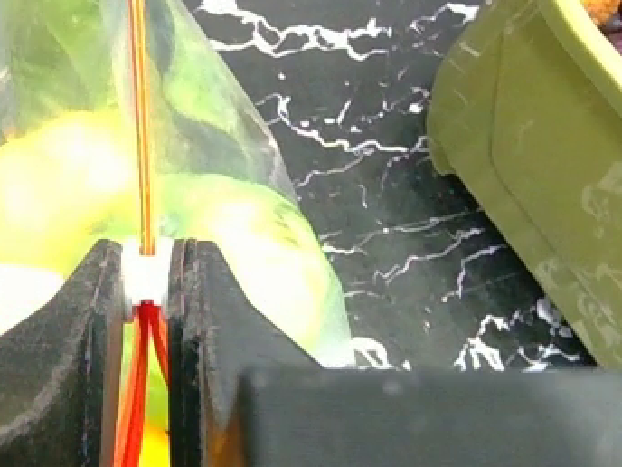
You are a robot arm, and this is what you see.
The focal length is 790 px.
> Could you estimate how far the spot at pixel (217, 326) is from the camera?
0.098 m
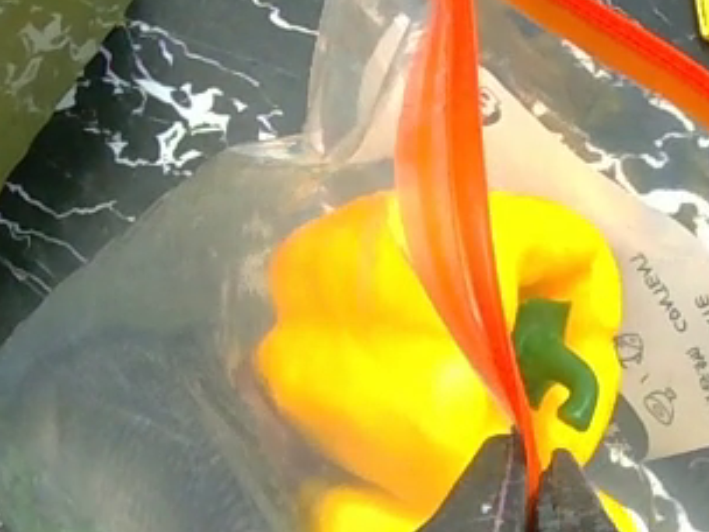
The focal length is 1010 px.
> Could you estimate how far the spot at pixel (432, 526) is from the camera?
0.108 m
